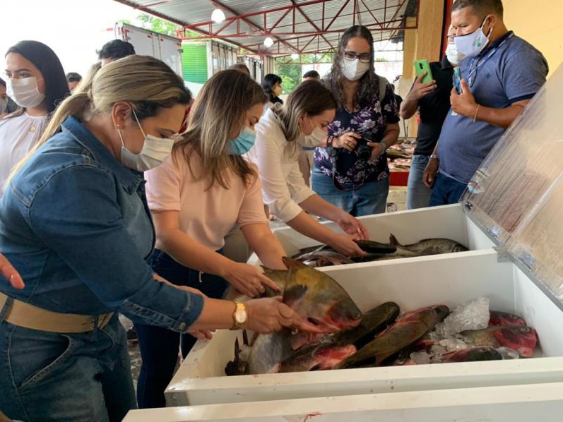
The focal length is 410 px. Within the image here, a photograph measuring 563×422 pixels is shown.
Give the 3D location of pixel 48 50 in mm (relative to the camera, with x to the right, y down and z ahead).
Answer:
(-1242, -857, 2192)

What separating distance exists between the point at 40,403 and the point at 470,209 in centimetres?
199

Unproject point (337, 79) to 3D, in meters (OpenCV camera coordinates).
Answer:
(0.37, -0.88, 2.75)

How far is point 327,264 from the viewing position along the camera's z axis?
1888mm

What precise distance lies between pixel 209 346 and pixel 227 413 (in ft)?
1.11

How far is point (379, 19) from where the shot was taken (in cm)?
1640

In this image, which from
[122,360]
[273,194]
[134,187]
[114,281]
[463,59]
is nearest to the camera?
[114,281]

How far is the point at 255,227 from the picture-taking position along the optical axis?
183cm

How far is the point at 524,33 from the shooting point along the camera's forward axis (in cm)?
376

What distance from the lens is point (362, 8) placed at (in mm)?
14232

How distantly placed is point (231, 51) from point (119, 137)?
601 inches

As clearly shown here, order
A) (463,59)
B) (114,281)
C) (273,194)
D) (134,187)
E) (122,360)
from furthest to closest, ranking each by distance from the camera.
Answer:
(463,59), (273,194), (122,360), (134,187), (114,281)

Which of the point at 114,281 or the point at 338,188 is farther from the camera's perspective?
the point at 338,188

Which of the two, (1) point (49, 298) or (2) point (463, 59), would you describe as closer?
(1) point (49, 298)

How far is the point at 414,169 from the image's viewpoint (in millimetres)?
3042

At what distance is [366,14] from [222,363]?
651 inches

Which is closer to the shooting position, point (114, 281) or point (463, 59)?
point (114, 281)

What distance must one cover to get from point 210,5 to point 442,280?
1046 cm

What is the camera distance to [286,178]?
2.27 metres

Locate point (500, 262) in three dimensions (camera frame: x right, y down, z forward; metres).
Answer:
(0.82, 0.19, 1.53)

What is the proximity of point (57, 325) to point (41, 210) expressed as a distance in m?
0.37

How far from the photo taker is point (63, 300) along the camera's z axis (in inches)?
41.5

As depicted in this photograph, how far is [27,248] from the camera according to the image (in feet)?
3.25
